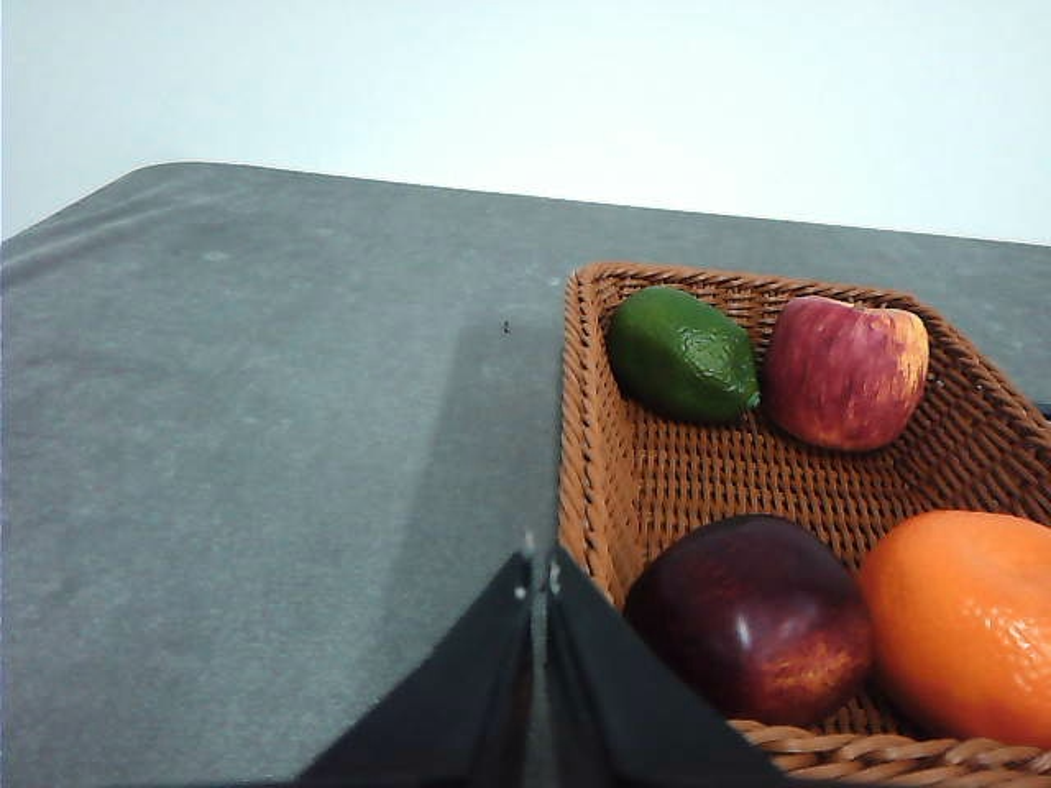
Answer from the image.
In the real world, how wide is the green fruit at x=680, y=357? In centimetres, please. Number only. 8
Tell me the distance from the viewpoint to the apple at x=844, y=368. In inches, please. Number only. 13
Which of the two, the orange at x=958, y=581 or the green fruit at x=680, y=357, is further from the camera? green fruit
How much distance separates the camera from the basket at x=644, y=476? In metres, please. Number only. 0.33
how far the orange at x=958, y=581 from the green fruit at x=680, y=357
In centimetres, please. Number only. 16
